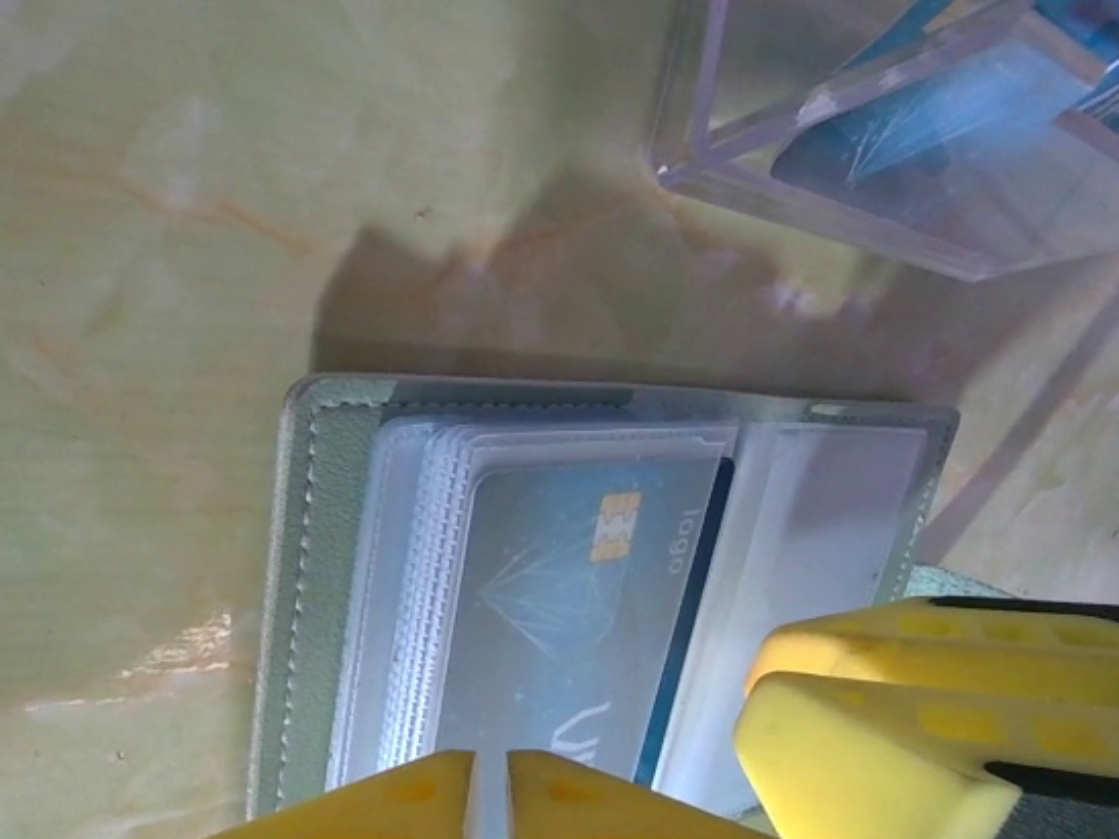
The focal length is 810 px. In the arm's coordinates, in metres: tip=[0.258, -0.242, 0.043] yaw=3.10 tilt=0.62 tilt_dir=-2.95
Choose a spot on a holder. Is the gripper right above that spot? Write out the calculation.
Holder: at (295, 613)
Going straight down, the gripper lands at: (409, 660)
Offset right in the image ≈ -0.012 m
Offset up in the image ≈ 0.006 m
Image right, in the arm's axes = (cos(yaw), sin(yaw)) = (cos(3.10), sin(3.10)) = (-0.999, 0.042)
Image up, in the arm's axes = (-sin(yaw), cos(yaw)) = (-0.042, -0.999)
Move = offset right * image right + offset up * image up = -0.012 * (-0.999, 0.042) + 0.006 * (-0.042, -0.999) = (0.012, -0.006) m
Target = tip + move = (0.258, -0.242) + (0.012, -0.006) = (0.270, -0.248) m
Length of the move = sqrt(0.012^2 + (-0.006)^2) = 0.013 m
Lined up (within 0.02 m)? 0.013 < 0.02, so yes
